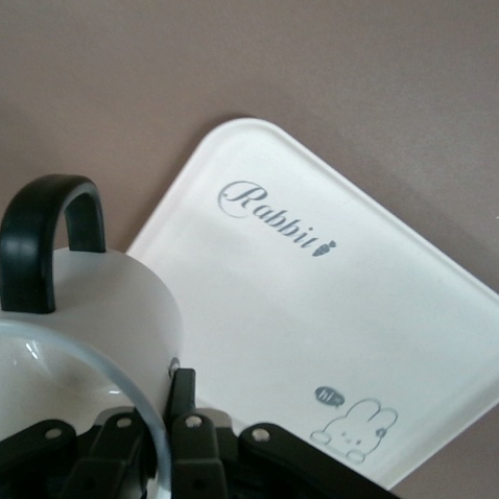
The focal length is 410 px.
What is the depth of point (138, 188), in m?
0.265
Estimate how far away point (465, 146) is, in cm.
25.3
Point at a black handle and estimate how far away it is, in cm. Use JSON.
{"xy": [32, 211], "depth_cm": 11.3}
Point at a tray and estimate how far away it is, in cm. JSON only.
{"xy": [334, 329], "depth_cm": 30.1}
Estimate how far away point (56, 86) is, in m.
0.242
